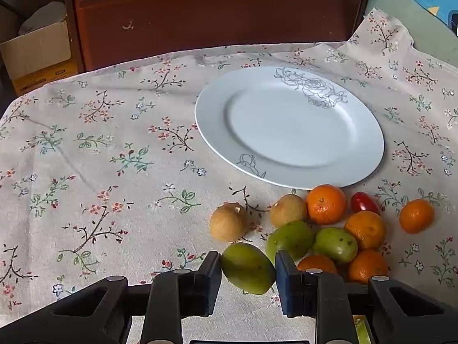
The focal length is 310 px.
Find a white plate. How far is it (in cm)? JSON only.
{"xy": [289, 127], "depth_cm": 31.7}
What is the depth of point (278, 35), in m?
0.422
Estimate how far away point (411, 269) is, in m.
0.222
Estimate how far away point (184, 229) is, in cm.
22.9
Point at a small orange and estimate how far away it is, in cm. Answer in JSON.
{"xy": [417, 215], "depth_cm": 23.1}
